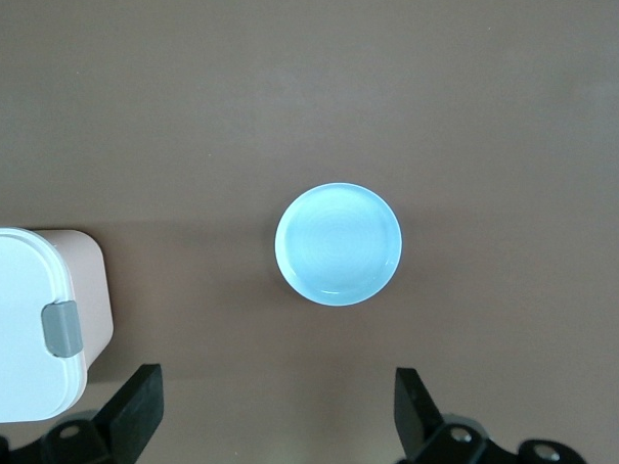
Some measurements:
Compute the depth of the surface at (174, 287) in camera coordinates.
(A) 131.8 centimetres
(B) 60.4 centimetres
(B)
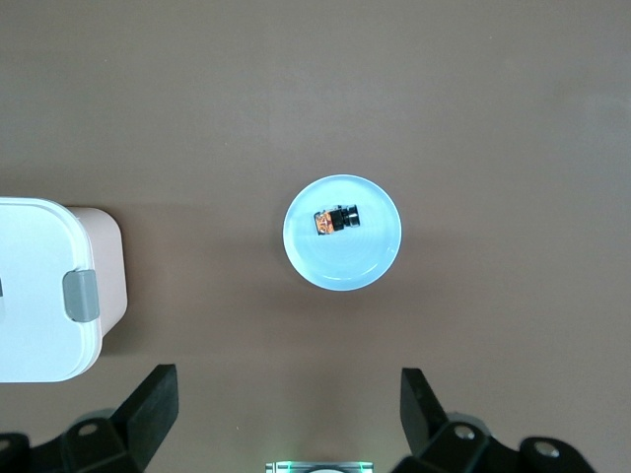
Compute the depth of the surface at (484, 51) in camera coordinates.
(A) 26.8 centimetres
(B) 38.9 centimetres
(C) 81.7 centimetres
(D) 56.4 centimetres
(D)
